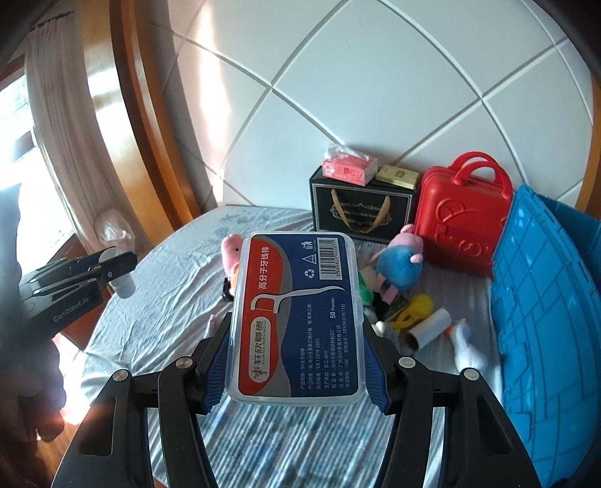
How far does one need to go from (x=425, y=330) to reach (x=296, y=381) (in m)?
0.399

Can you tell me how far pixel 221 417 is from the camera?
0.341 metres

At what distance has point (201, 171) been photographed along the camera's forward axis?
34.17 inches

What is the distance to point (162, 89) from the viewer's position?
62.9cm

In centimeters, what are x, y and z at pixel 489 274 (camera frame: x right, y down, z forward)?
(50.7, 4.7, 45.4)

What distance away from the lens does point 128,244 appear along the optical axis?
3.952 feet

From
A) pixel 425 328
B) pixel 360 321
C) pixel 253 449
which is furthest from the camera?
pixel 425 328

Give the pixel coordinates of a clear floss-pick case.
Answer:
[296, 319]

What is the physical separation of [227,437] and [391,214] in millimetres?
619

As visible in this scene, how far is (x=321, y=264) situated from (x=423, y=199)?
0.476 metres

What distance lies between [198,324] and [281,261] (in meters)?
0.474

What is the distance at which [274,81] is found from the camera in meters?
0.540

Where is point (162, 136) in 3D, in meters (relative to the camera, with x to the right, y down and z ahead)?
(-0.499, -0.445, 0.675)

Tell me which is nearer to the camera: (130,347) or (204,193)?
(130,347)

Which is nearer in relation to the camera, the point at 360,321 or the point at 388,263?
the point at 360,321

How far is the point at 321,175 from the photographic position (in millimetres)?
600

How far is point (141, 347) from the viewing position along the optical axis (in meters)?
0.462

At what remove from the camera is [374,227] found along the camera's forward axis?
23.50 inches
